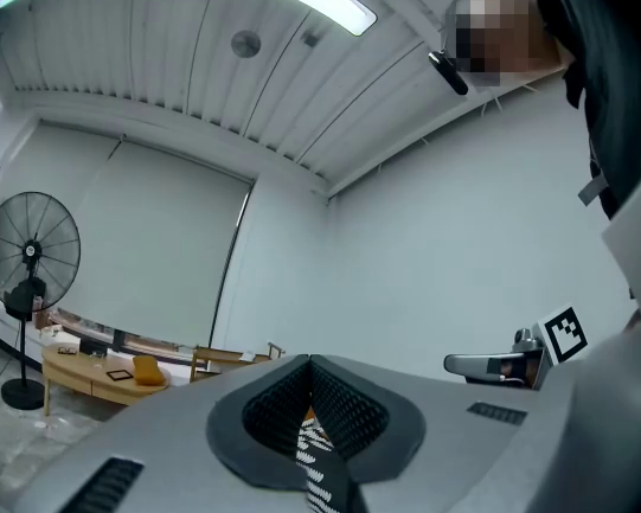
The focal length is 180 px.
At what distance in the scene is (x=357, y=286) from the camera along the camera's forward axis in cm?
167.2

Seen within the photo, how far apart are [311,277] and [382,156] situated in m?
1.524

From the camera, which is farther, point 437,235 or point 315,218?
point 315,218

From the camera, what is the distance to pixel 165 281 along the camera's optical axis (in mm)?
1292

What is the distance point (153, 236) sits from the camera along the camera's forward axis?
1287 mm

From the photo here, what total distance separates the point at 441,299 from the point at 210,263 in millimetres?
1966

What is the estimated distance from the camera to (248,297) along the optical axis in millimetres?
1565

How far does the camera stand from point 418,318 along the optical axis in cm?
112.1

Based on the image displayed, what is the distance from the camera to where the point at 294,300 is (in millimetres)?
1839

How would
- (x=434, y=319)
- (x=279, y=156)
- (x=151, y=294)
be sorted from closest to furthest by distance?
(x=434, y=319) < (x=151, y=294) < (x=279, y=156)

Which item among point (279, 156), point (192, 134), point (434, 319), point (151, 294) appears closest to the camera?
point (434, 319)

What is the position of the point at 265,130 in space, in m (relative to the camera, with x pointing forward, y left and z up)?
(1.713, 0.580, 1.397)

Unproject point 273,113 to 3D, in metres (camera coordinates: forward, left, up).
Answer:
(1.510, 0.454, 1.453)

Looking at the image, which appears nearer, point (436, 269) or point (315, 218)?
point (436, 269)

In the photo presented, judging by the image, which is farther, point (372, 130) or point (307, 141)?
point (307, 141)

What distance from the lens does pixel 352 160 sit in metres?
2.032

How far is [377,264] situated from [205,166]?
83.33 inches

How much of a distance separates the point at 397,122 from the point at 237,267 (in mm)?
2083

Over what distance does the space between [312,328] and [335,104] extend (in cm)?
228.4

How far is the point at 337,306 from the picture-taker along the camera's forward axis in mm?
1794

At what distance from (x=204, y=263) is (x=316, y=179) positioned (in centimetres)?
171.2

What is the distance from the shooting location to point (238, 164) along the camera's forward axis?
1.805 metres

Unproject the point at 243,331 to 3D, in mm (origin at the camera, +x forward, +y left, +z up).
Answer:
(1468, 702, -682)
